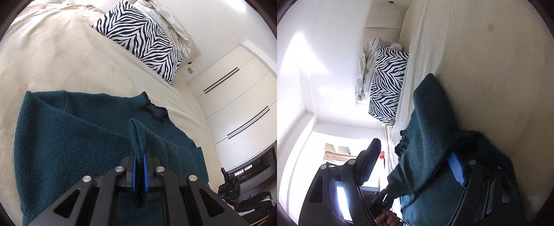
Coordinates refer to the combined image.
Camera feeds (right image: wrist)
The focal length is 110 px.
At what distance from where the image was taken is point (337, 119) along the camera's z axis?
7.424ft

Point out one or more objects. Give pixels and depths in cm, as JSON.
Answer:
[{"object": "sweater", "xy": [429, 121], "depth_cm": 13.9}]

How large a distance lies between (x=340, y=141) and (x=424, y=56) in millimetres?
2774

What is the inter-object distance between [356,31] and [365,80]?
117.4 cm

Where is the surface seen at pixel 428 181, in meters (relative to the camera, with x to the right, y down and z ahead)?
(0.024, 0.113, 0.149)

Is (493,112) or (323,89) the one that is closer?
(493,112)

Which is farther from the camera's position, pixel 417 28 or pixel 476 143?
pixel 417 28

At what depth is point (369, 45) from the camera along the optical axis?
704mm

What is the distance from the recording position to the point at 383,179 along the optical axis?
2.411m

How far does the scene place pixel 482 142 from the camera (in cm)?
8.2

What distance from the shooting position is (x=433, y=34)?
208 mm

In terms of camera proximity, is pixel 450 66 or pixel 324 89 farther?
pixel 324 89

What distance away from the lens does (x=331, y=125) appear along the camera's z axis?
2228 millimetres

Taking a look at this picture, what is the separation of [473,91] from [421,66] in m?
0.207

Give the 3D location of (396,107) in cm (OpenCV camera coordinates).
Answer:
(-12.5, -3.5, 79.3)

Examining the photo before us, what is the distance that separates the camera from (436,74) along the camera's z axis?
0.666 ft

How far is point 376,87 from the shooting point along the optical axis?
0.758 metres

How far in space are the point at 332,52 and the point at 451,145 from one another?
2220 mm
